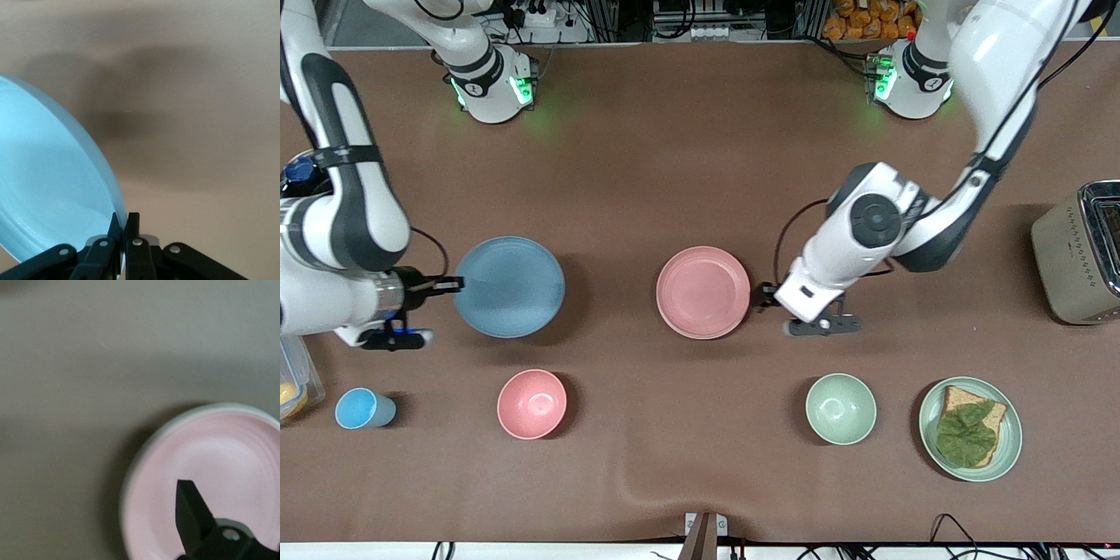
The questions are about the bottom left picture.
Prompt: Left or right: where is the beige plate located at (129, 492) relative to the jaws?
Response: right

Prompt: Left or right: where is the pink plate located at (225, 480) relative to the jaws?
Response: right

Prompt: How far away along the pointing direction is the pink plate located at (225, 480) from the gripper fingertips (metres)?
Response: 0.149 m

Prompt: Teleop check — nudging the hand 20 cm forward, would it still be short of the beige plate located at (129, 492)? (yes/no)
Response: no

